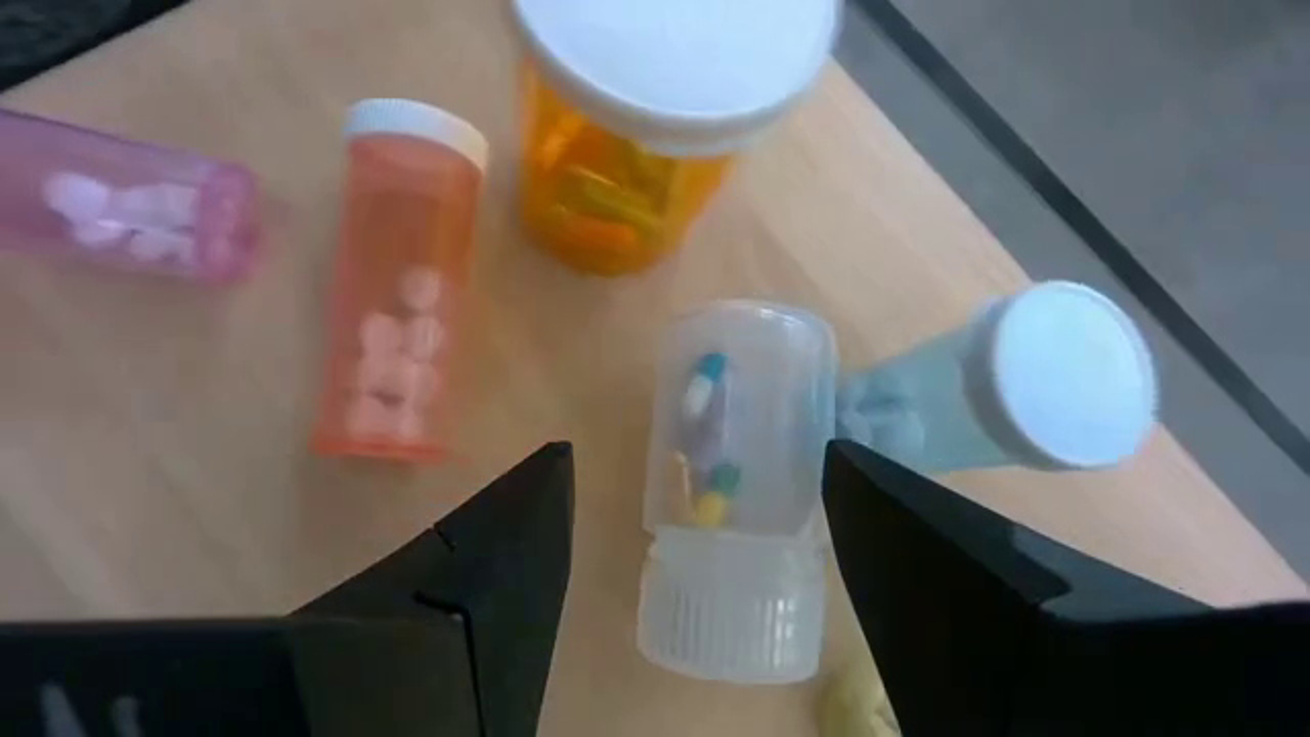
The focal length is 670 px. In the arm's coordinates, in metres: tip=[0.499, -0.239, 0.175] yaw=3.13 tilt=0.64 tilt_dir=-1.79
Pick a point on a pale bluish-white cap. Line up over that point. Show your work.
Pale bluish-white cap: pixel (680, 70)
Where the gripper would land: (704, 479)
Error right in the image ≈ -0.013 m
Error up in the image ≈ 0.046 m
Image right, in the arm's axes = (cos(yaw), sin(yaw)) = (cos(3.13), sin(3.13)) = (-1.000, 0.012)
Image up, in the arm's axes = (-sin(yaw), cos(yaw)) = (-0.012, -1.000)
Move = error right × image right + error up × image up = -0.013 × (-1.000, 0.012) + 0.046 × (-0.012, -1.000) = (0.012, -0.046) m
Goal = tip + move = (0.499, -0.239) + (0.012, -0.046) = (0.511, -0.285) m
Length of the move = √(0.012² + (-0.046)²) = 0.048 m
Lined up before the move (within 0.02 m)? 0.048 ≥ 0.02, so no
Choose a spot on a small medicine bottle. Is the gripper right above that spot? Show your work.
Small medicine bottle: pixel (416, 152)
Where the gripper would land: (704, 479)
Error right in the image ≈ -0.053 m
Error up in the image ≈ 0.056 m
Image right, in the arm's axes = (cos(yaw), sin(yaw)) = (cos(3.13), sin(3.13)) = (-1.000, 0.012)
Image up, in the arm's axes = (-sin(yaw), cos(yaw)) = (-0.012, -1.000)
Move = error right × image right + error up × image up = -0.053 × (-1.000, 0.012) + 0.056 × (-0.012, -1.000) = (0.052, -0.057) m
Goal = tip + move = (0.499, -0.239) + (0.052, -0.057) = (0.551, -0.296) m
Length of the move = √(0.052² + (-0.057)²) = 0.077 m
Lined up (within 0.02 m)? 0.077 ≥ 0.02, so no
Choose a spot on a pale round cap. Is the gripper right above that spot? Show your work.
Pale round cap: pixel (1061, 389)
Where the gripper would land: (704, 479)
Error right in the image ≈ 0.042 m
Error up in the image ≈ 0.009 m
Image right, in the arm's axes = (cos(yaw), sin(yaw)) = (cos(3.13), sin(3.13)) = (-1.000, 0.012)
Image up, in the arm's axes = (-sin(yaw), cos(yaw)) = (-0.012, -1.000)
Move = error right × image right + error up × image up = 0.042 × (-1.000, 0.012) + 0.009 × (-0.012, -1.000) = (-0.042, -0.008) m
Goal = tip + move = (0.499, -0.239) + (-0.042, -0.008) = (0.457, -0.247) m
Length of the move = √((-0.042)² + (-0.008)²) = 0.043 m
Lined up (within 0.02 m)? 0.043 ≥ 0.02, so no
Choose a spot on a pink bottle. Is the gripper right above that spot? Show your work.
Pink bottle: pixel (134, 205)
Where the gripper would land: (704, 479)
Error right in the image ≈ -0.104 m
Error up in the image ≈ 0.049 m
Image right, in the arm's axes = (cos(yaw), sin(yaw)) = (cos(3.13), sin(3.13)) = (-1.000, 0.012)
Image up, in the arm's axes = (-sin(yaw), cos(yaw)) = (-0.012, -1.000)
Move = error right × image right + error up × image up = -0.104 × (-1.000, 0.012) + 0.049 × (-0.012, -1.000) = (0.103, -0.050) m
Goal = tip + move = (0.499, -0.239) + (0.103, -0.050) = (0.602, -0.289) m
Length of the move = √(0.103² + (-0.050)²) = 0.114 m
Lined up (within 0.02 m)? 0.114 ≥ 0.02, so no
